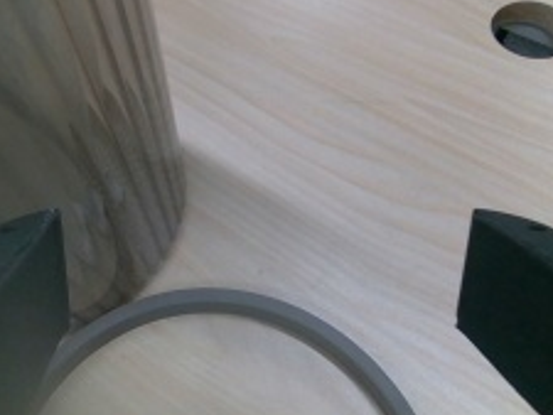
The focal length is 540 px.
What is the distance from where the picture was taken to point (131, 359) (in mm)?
267

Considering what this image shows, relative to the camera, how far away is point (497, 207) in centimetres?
30.4

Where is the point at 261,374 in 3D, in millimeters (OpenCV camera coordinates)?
(-8, 82, 264)

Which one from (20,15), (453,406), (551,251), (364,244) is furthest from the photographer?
(364,244)

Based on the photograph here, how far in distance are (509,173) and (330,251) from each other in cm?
11.2

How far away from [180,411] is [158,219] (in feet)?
0.31

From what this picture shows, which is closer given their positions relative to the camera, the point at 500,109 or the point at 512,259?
the point at 512,259

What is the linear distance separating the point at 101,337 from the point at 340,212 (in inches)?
5.71

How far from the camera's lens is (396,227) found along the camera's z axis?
29.9 centimetres

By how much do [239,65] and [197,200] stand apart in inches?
4.07

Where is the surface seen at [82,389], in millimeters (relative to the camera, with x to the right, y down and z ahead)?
(-98, 92, 260)

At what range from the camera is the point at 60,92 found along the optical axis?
16.2cm

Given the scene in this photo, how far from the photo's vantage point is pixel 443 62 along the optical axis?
13.83 inches

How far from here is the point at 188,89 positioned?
34.5 centimetres

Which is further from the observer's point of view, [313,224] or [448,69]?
[448,69]

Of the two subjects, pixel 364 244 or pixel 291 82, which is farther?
pixel 291 82

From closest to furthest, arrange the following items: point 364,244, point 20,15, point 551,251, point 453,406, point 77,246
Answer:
point 551,251
point 20,15
point 77,246
point 453,406
point 364,244

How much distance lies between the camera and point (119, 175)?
21.4cm

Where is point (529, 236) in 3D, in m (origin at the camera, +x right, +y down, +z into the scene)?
(0.040, 0.005, 0.090)

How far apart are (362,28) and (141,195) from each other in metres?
0.21

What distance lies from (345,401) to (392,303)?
5.5 centimetres

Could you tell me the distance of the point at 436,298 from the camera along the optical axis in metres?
0.28

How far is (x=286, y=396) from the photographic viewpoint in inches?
10.19
